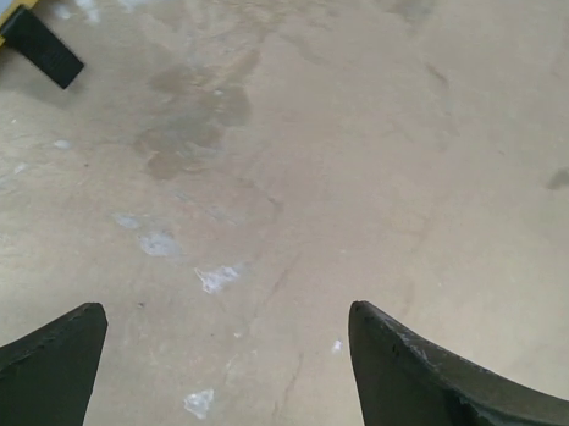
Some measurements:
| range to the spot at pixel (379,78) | 256mm. |
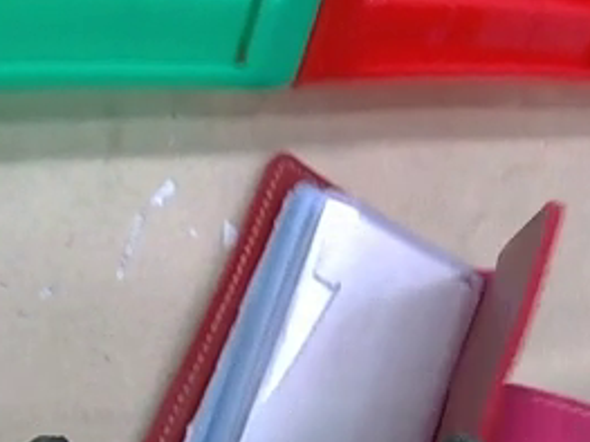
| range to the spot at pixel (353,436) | 232mm. |
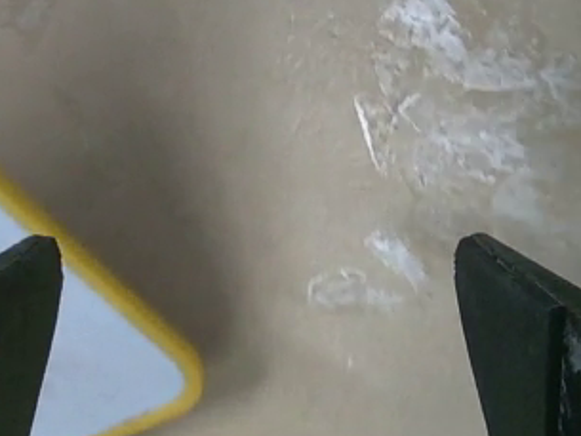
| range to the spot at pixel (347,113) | 230mm. |
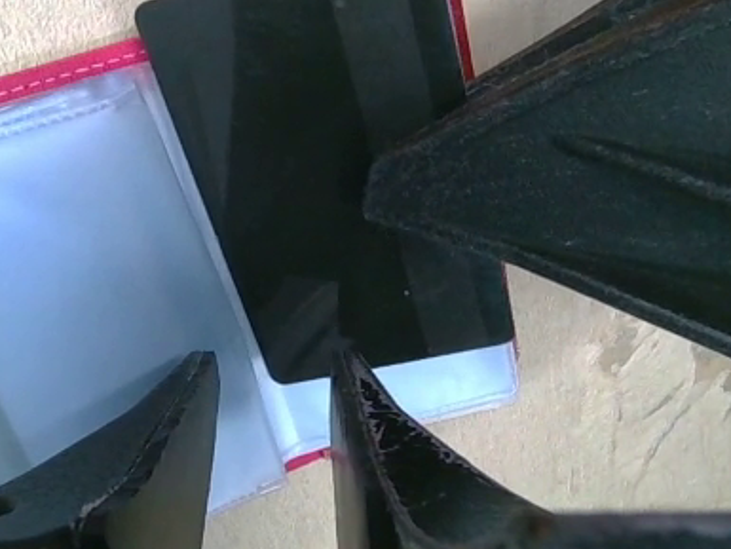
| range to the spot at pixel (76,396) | 141mm. |
